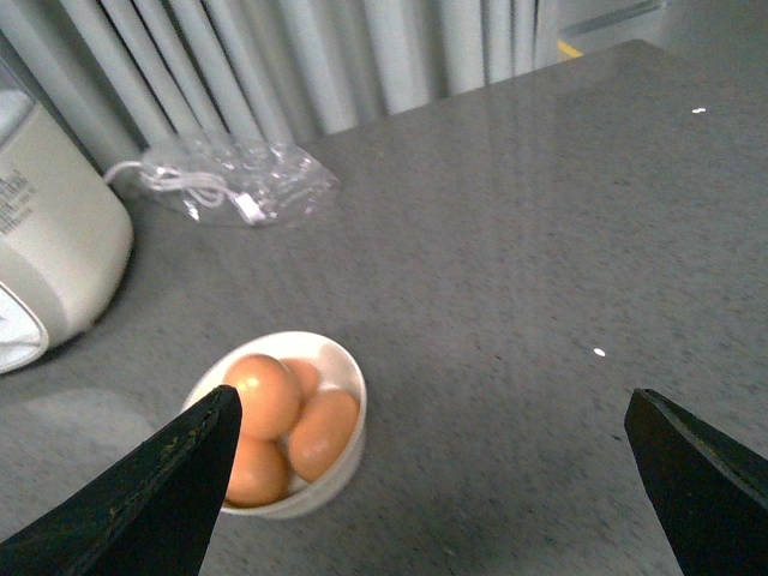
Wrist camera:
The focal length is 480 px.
Query: What side-to-side motion aligns the claw with the egg seen at (321,435), in inches?
Result: left by 1.7
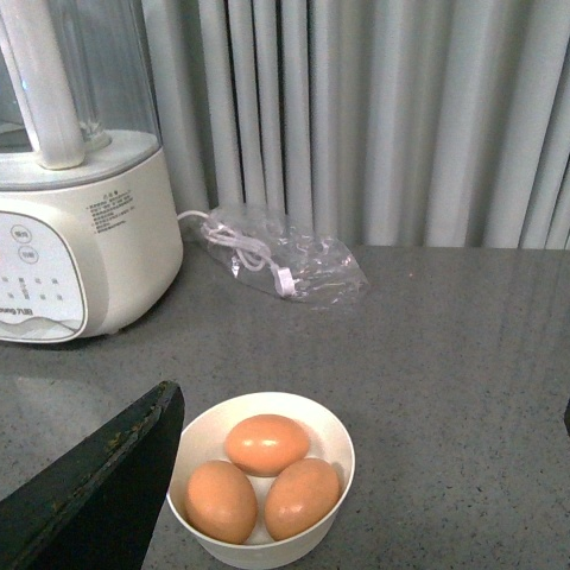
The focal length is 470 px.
Query: What side-to-side motion aligns the claw with the white blender seen at (64,246), in inches?
Result: left by 9.0
